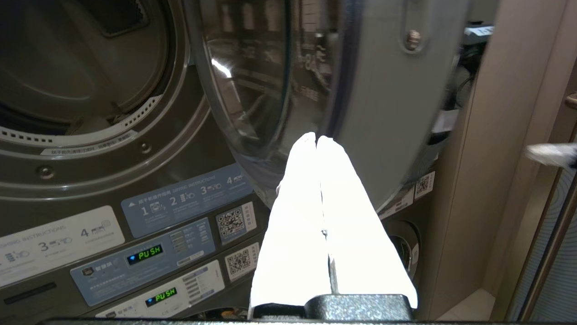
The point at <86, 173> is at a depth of 53 cm.
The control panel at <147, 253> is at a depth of 63 cm.
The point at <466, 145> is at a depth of 108 cm.
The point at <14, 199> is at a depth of 48 cm.
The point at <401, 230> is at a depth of 111 cm.
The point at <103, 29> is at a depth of 98 cm.
